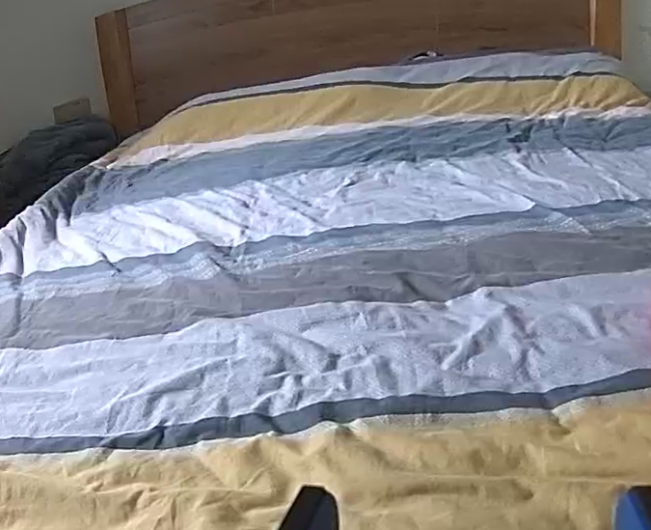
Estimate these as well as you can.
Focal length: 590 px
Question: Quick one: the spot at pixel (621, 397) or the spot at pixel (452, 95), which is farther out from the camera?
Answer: The spot at pixel (452, 95).

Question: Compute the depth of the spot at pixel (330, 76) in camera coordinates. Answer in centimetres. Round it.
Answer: 173 centimetres.

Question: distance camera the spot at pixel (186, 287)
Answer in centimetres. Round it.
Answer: 79 centimetres.

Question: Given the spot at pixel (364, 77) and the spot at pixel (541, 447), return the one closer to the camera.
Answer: The spot at pixel (541, 447).

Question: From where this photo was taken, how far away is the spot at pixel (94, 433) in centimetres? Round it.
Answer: 52 centimetres.

